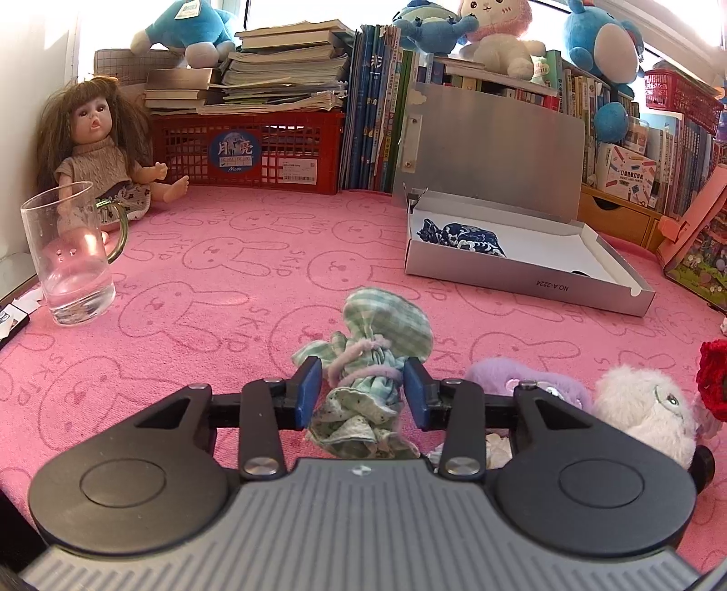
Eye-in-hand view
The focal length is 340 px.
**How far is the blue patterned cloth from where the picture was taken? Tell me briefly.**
I'd estimate 33.1cm.

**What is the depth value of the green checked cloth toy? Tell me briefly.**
That's 15.8cm.

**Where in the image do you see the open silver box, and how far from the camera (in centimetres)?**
(522, 277), 29.8cm

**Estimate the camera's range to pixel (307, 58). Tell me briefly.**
44.0cm or so.

